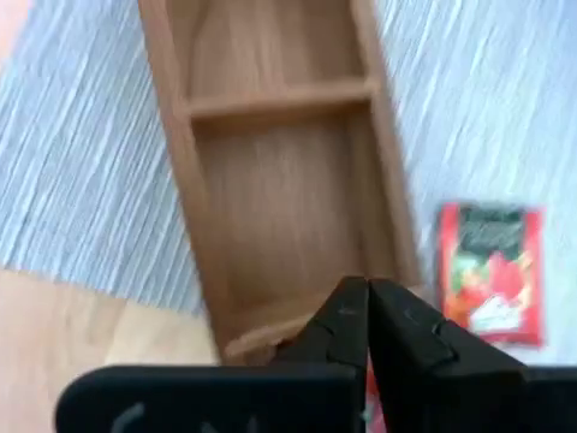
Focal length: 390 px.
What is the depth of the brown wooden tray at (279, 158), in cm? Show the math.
Real size ≈ 9.2 cm
Edge pixels: (177, 186), (398, 143)
Apparent size = √((398 - 177)² + (186 - 143)²) = 225 px
Distance from the camera = focal length × real size / apparent size = 390 × 9.2 / 225 = 15.9 cm
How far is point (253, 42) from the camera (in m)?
0.171
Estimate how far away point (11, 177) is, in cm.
14.7
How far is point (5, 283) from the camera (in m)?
0.146
